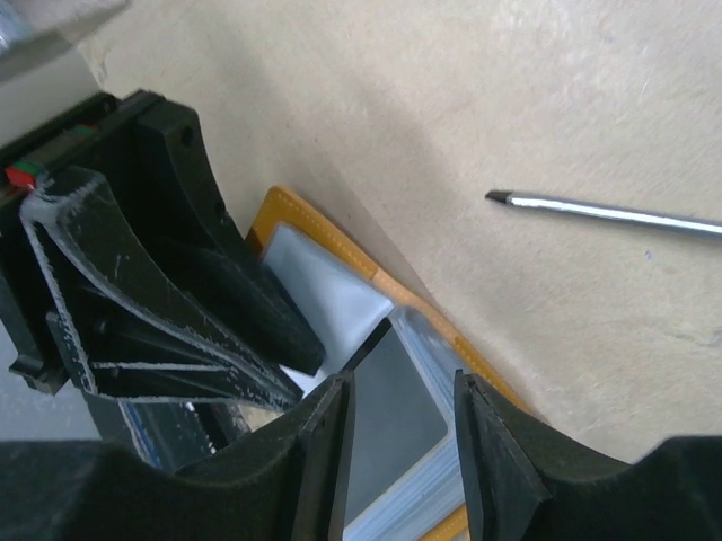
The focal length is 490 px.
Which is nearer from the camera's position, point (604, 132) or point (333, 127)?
point (604, 132)

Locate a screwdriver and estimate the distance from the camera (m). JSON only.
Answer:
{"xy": [657, 220], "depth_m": 0.142}

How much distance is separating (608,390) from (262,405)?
0.442 ft

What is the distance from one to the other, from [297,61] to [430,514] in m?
0.21

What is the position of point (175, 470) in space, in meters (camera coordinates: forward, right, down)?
(0.331, -0.120, 0.131)

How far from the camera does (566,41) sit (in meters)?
0.16

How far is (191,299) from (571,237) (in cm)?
13.7

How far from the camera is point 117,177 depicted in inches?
6.93

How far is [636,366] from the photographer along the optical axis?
6.18 inches

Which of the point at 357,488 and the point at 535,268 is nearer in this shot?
the point at 535,268

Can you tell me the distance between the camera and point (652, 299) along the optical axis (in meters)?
0.15

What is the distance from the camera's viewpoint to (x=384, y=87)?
0.677ft

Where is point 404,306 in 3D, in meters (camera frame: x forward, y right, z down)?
(0.200, 0.018, 0.015)

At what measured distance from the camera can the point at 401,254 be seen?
0.21 m

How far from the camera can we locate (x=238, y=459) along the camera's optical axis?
0.08 meters

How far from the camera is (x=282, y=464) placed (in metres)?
0.08

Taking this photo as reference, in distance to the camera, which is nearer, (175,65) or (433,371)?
(433,371)

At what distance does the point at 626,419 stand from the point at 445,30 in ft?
0.52
